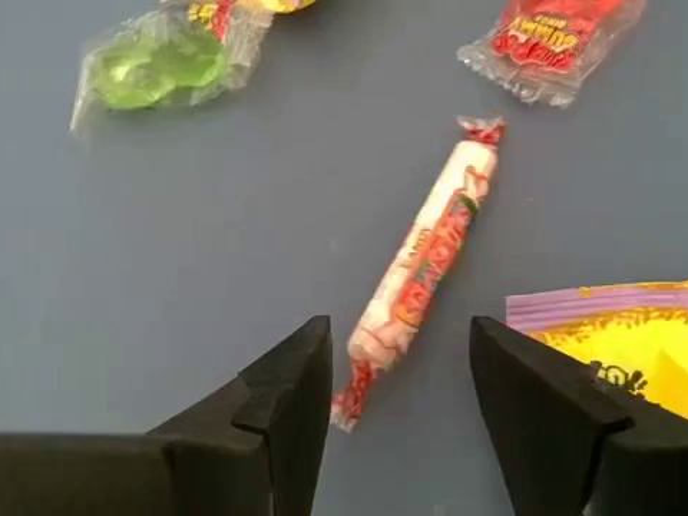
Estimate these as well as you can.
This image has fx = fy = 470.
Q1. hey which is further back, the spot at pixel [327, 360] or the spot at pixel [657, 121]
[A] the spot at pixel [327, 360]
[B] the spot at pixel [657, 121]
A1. [B]

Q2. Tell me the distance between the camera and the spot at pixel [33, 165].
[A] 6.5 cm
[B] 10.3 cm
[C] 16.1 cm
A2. [C]

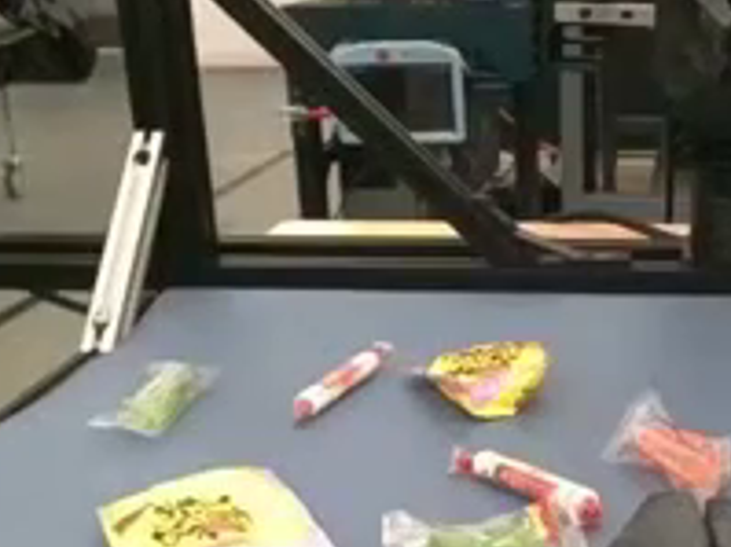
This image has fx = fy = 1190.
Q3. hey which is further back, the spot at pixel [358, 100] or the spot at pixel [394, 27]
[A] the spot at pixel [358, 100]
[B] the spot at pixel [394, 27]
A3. [B]

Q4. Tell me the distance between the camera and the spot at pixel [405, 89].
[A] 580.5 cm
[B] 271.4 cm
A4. [B]

